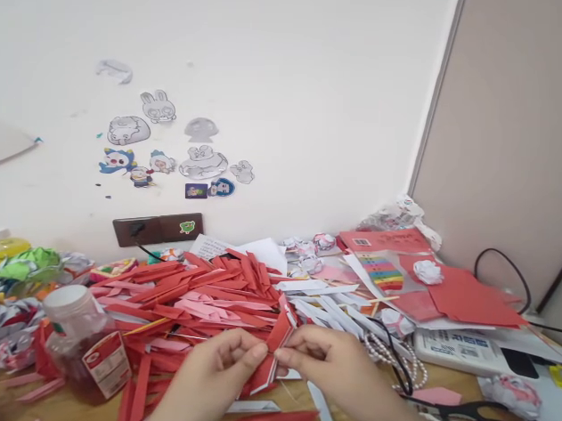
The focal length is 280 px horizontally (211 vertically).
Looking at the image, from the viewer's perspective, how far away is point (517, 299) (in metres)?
0.520

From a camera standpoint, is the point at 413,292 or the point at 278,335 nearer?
the point at 278,335

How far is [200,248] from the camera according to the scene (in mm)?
620

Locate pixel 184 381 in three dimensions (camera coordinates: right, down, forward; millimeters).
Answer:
(-79, 182, 250)

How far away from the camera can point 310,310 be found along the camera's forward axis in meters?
0.474

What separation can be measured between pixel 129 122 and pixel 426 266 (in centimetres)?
64.3

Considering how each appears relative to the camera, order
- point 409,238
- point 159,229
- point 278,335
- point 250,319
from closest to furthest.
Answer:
point 278,335 → point 250,319 → point 159,229 → point 409,238

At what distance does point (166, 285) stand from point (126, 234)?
0.583ft

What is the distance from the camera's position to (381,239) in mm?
680

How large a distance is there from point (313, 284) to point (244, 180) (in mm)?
302

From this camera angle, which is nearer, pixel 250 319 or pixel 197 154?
pixel 250 319

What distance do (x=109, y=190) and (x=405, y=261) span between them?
62.8 centimetres

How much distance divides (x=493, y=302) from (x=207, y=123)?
637 mm

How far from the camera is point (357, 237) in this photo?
67.3 centimetres

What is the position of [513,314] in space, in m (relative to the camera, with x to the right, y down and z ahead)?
(0.346, 0.203, 0.447)

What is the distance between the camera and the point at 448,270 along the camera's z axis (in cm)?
63.2

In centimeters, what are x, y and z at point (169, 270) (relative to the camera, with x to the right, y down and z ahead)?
(-21.3, 15.0, 55.8)

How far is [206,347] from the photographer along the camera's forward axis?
0.268m

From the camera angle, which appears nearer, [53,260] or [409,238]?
[53,260]

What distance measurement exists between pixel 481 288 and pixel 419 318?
18.2cm

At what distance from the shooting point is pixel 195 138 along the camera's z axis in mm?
520

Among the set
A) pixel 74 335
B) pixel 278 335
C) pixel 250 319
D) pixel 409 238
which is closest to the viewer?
pixel 278 335

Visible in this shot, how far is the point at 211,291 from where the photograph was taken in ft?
1.624
